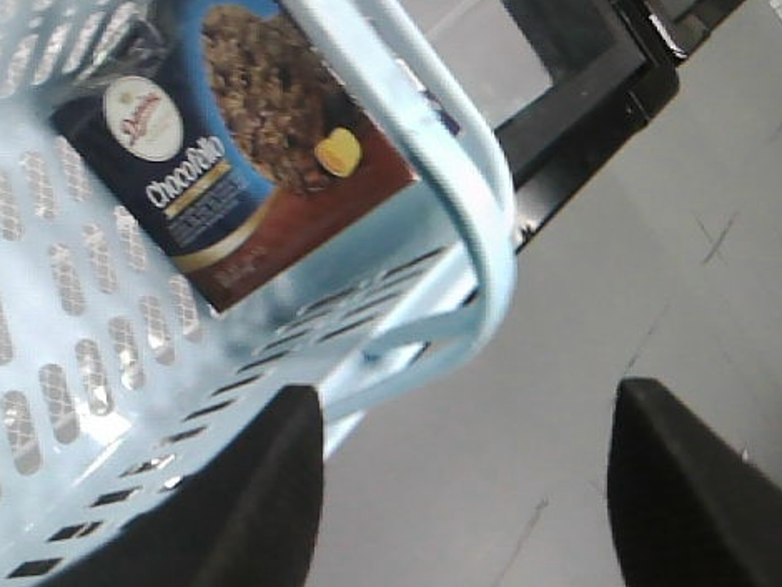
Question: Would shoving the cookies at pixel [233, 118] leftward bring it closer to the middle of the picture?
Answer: no

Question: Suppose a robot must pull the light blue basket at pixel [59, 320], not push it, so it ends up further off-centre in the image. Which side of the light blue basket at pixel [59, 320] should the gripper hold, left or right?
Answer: left

